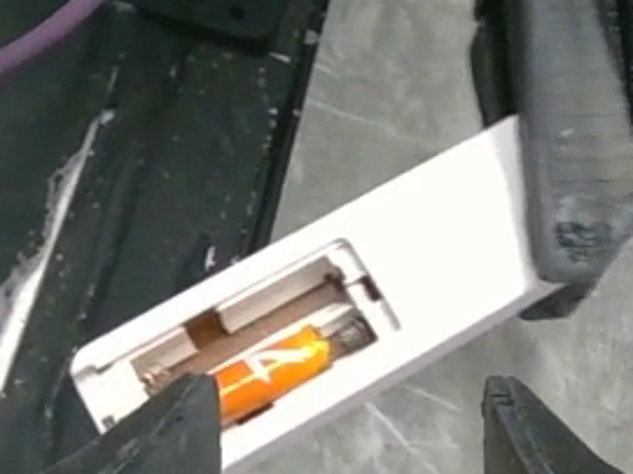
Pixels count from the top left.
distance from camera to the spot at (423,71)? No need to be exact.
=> 41 centimetres.
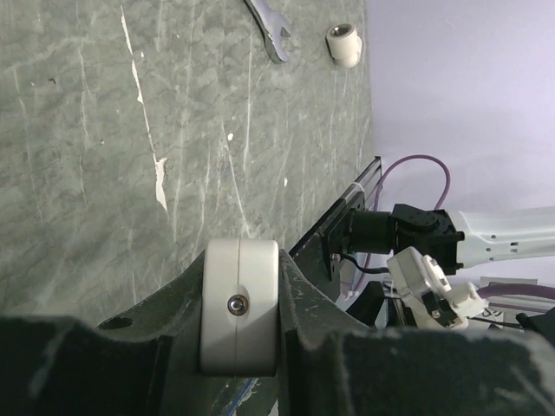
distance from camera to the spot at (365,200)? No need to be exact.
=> 69 centimetres.
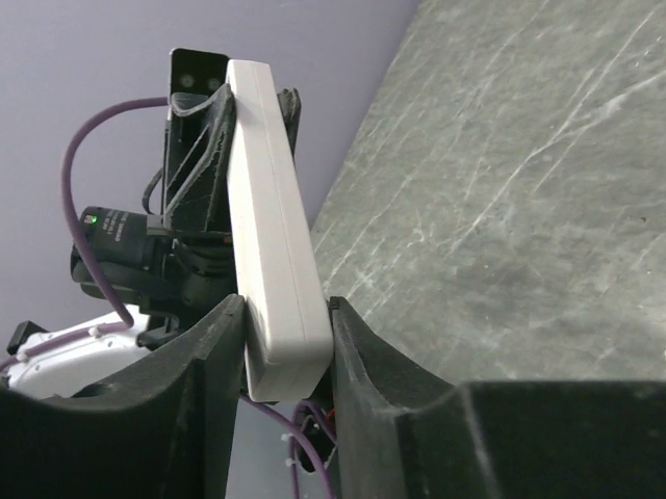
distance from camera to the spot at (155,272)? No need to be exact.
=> 31 centimetres.
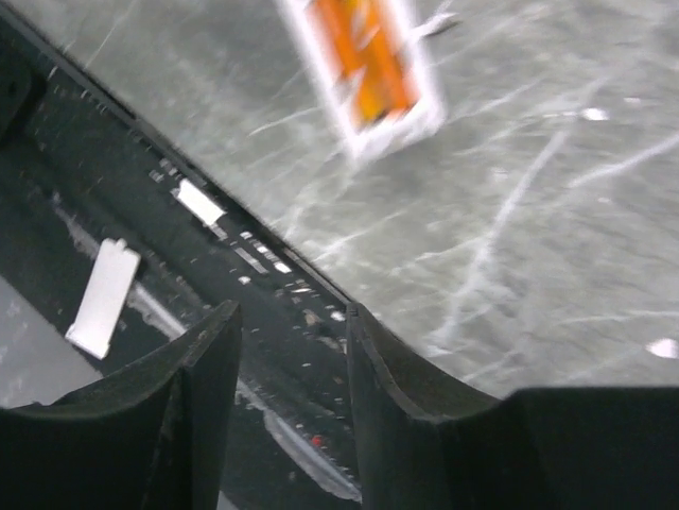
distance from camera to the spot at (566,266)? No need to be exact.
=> 21 centimetres.
